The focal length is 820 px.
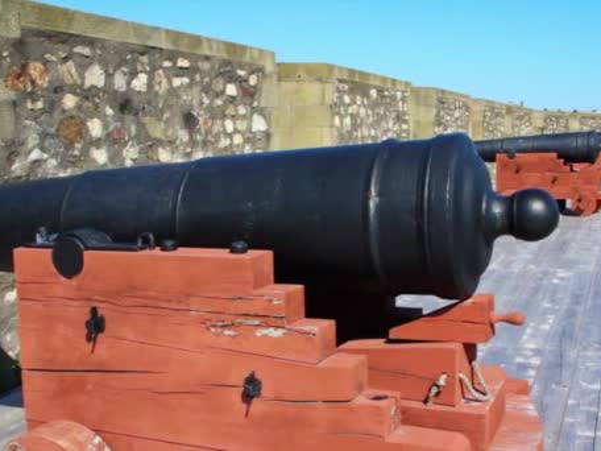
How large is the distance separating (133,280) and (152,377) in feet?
0.82

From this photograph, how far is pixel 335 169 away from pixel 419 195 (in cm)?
24

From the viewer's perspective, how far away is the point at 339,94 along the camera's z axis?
713cm

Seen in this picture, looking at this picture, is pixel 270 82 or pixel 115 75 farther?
pixel 270 82

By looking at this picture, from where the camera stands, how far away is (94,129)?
405cm

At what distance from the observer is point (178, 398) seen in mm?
2059

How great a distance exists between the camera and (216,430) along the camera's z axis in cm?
201

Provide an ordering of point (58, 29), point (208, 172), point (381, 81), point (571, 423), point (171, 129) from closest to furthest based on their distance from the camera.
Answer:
point (208, 172) < point (571, 423) < point (58, 29) < point (171, 129) < point (381, 81)

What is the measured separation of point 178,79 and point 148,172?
2624mm

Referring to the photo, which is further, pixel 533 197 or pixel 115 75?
pixel 115 75

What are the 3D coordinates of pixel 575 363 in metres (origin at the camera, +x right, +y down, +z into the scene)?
(1.22, 0.61, 3.63)

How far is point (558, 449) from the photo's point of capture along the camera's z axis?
272 centimetres

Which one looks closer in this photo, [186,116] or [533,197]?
[533,197]

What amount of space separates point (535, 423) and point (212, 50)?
3467 mm

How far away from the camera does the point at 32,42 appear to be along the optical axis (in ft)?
12.0

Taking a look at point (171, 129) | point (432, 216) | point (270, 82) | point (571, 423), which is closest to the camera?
point (432, 216)

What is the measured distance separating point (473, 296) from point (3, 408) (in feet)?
7.08

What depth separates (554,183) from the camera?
961 cm

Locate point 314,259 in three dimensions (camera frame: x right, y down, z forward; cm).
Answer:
(3, 8, 200)

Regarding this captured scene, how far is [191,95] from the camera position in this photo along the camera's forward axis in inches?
194

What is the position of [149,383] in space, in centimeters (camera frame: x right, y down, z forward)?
(-38, 40, 209)

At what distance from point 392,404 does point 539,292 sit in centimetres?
362

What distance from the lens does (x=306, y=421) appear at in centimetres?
189
